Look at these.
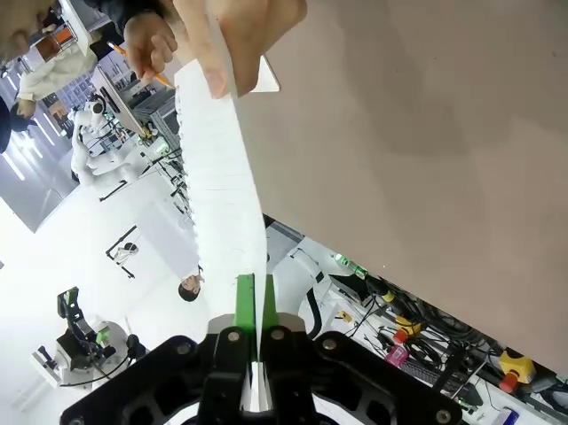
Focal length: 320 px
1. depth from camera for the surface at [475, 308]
~36.1 cm
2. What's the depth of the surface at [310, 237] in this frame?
~67.9 cm
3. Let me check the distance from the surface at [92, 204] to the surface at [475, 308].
~302.6 cm
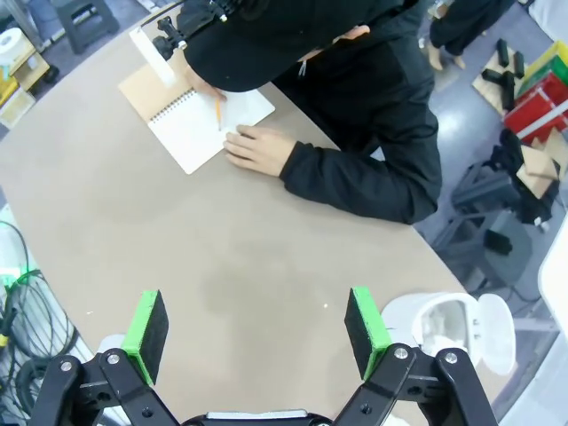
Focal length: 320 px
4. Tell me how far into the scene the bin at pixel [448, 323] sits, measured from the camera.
~47.1 cm
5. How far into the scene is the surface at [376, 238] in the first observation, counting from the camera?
~46.0 cm
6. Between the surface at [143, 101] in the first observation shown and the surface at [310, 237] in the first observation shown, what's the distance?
~206.4 cm
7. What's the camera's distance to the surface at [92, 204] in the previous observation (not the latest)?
~260.0 cm
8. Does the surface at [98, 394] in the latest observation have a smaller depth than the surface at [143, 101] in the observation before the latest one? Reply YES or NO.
YES
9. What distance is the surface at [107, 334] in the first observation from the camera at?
~47.1 cm
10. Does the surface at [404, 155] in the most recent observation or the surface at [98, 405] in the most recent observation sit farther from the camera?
The surface at [404, 155] in the most recent observation
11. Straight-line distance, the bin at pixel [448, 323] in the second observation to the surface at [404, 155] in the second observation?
~29.4 cm
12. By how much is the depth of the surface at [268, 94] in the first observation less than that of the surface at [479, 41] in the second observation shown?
144.6 cm
